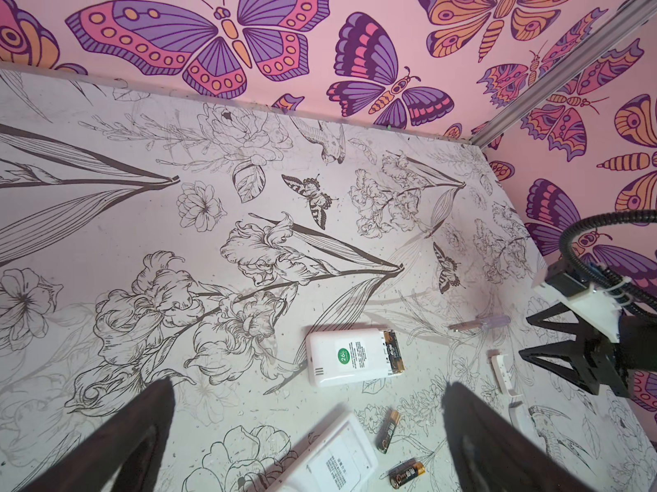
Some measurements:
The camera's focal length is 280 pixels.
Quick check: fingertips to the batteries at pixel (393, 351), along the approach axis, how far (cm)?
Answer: 18.9cm.
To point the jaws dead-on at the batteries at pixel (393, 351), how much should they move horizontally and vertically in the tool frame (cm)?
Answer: Right by 11.2cm, down by 18.5cm.
